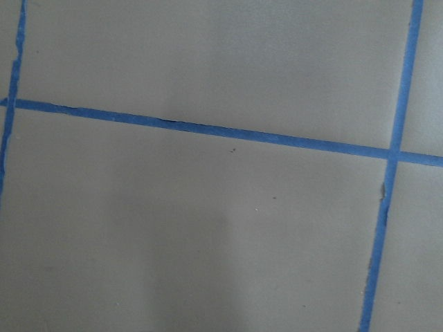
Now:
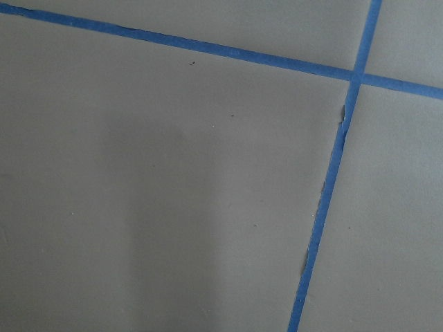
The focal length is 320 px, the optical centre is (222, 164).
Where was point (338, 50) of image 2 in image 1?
[373, 130]
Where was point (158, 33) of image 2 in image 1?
[198, 124]
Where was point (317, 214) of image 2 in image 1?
[366, 290]
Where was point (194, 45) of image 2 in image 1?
[234, 133]
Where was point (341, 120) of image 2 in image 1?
[382, 197]
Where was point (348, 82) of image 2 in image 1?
[385, 160]
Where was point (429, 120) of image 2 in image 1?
out of view
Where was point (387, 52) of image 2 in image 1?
[421, 131]
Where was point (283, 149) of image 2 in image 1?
[327, 228]
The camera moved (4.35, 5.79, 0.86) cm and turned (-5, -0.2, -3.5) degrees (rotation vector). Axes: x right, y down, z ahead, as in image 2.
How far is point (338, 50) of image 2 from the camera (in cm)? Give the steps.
In image 1: (373, 130)
Lens distortion: small
With the camera's turn undone = (373, 130) rotated by (5, 0.2, 3.5) degrees = (379, 111)
Parallax in y = 111 - 50 = 61 px
Pixels from centre = 111 - 164 = -53 px
Depth = (focal length · move down - pixels from centre · move ahead) / parallax = (320 · 5.79 - (-53) · 0.86) / 61 = (1852.8 - (-45.58)) / 61 = 1898.38 / 61 = 31.1 cm
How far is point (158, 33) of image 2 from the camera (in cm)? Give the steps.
In image 1: (198, 124)
Lens distortion: small
With the camera's turn undone = (198, 124) rotated by (5, 0.2, 3.5) degrees = (202, 94)
Parallax in y = 94 - 33 = 61 px
Pixels from centre = 94 - 164 = -70 px
Depth = (focal length · move down - pixels from centre · move ahead) / parallax = (320 · 5.79 - (-70) · 0.86) / 61 = (1852.8 - (-60.2)) / 61 = 1913 / 61 = 31.4 cm
